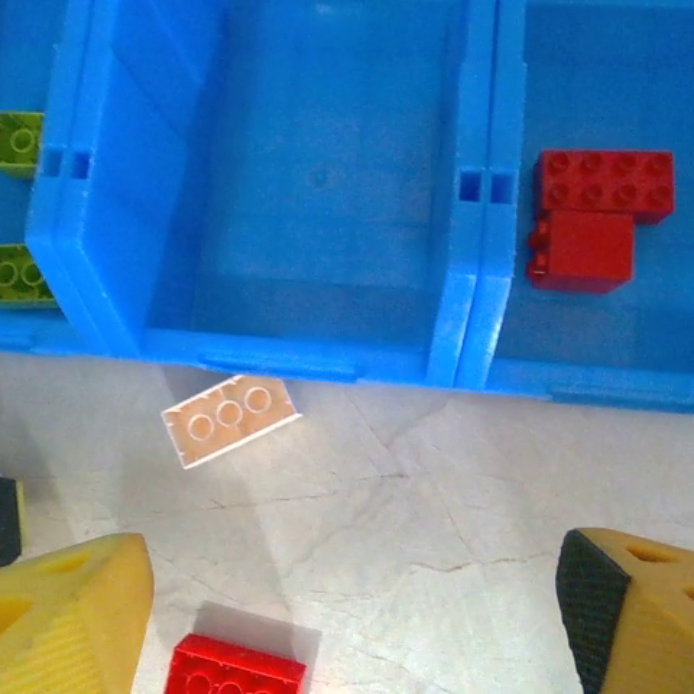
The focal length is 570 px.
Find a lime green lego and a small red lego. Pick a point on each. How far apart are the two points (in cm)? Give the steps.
Lime green lego: at (16, 138), depth ~ 31.1 cm
Small red lego: at (579, 180), depth ~ 28.3 cm
Gap across the image ~ 30.0 cm
Depth gap = 31.1 - 28.3 = 2.8 cm
Distance = sqrt(gap across the image**2 + depth gap**2) = sqrt(30.0**2 + 2.8**2) = 30.1 cm
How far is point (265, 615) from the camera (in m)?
0.293
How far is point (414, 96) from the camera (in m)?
0.318
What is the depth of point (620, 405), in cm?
25.7
